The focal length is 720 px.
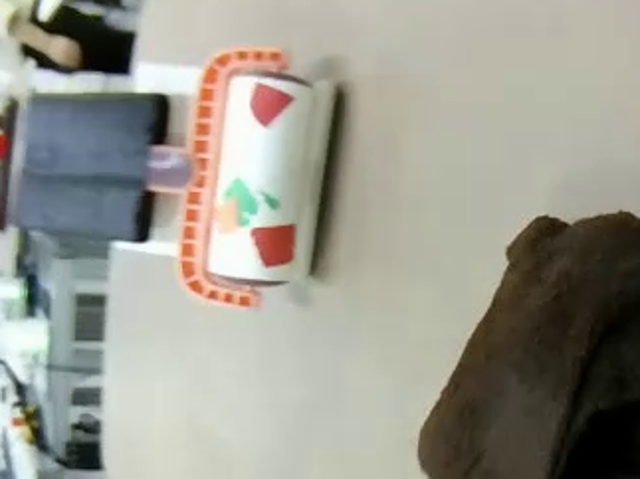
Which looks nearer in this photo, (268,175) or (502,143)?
(502,143)

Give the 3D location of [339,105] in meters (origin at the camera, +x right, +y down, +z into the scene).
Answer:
(0.010, -0.073, 0.388)

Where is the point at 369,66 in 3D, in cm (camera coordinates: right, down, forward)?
(2.4, -8.9, 36.5)

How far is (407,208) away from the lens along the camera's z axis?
12.85 inches

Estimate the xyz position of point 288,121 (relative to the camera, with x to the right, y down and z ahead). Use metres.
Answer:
(-0.017, -0.060, 0.365)

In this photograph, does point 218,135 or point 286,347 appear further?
point 286,347

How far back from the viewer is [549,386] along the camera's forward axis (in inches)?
6.56

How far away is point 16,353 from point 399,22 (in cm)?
196.4

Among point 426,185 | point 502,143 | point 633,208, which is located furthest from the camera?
point 426,185

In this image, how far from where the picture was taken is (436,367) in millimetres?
299

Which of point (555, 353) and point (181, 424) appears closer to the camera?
point (555, 353)

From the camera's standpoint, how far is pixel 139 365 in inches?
27.47

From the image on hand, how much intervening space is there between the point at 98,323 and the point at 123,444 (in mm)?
1455

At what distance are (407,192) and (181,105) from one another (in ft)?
0.479

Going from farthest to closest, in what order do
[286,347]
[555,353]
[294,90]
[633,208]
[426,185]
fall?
[286,347] → [294,90] → [426,185] → [633,208] → [555,353]

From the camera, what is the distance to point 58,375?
2018 mm

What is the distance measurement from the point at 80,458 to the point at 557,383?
2152mm

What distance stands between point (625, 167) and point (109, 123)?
27.7 cm

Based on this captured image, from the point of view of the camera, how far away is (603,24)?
23.6 cm

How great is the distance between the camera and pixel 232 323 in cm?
49.1

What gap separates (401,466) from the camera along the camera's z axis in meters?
0.314

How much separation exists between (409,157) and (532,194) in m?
0.082

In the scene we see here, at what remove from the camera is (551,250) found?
0.639 feet
